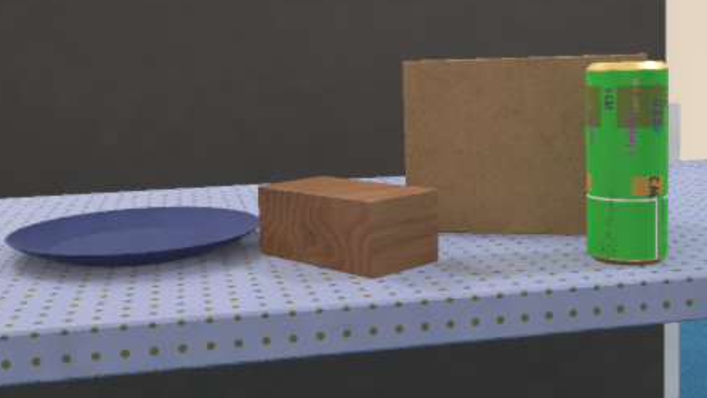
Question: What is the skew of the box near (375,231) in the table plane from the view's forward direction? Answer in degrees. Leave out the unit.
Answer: 44

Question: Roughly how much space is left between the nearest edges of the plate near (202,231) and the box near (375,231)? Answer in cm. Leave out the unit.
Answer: 0.7

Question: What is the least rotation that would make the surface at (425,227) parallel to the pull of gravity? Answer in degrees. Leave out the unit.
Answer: 0

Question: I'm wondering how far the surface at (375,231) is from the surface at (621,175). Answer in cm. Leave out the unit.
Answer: 16.5

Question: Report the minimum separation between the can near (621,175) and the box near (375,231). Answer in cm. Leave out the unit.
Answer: 10.2

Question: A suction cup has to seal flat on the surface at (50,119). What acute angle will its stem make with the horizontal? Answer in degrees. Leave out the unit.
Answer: 0

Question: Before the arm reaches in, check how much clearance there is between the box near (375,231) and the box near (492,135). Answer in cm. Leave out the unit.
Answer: 6.3

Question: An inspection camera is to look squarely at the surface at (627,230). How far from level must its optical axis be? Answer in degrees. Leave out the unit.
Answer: 0

